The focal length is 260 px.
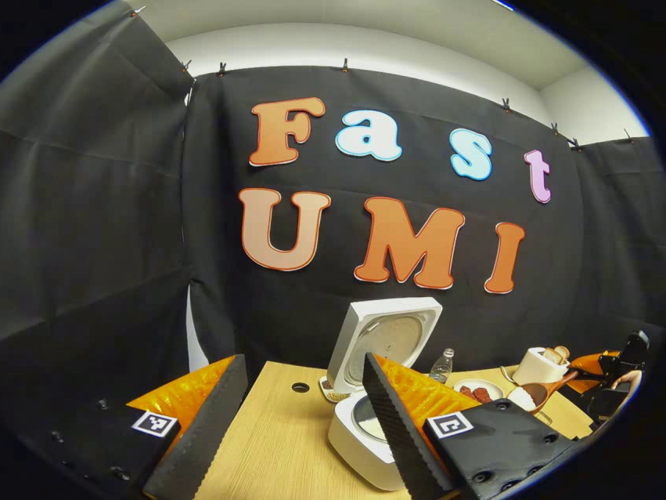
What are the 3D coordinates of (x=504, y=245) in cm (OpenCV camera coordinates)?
(65.3, -2.4, 78.7)

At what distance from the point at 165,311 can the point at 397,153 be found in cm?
98.3

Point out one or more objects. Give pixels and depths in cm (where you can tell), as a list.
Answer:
- rice cooker (361, 434): 32.0 cm
- wooden counter (278, 458)

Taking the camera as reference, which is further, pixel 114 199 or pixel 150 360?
pixel 150 360

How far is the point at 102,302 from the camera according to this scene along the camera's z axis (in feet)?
1.28

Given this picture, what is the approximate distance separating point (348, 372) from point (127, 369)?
0.60 meters

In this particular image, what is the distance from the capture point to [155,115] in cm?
55.7

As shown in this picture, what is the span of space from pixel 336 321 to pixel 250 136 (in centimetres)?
81.0

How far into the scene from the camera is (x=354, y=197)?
0.78m

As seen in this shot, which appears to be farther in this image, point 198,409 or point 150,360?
point 150,360

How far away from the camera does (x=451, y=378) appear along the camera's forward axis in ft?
2.43

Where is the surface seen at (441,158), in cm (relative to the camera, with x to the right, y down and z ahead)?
(38.8, -36.1, 77.1)

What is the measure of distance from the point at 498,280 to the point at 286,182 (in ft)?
2.87

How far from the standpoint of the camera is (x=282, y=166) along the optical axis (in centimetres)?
78.9

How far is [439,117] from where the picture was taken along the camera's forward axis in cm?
76.1

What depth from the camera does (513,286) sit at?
79.8 centimetres

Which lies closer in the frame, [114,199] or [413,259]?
[114,199]

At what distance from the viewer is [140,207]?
0.55 meters
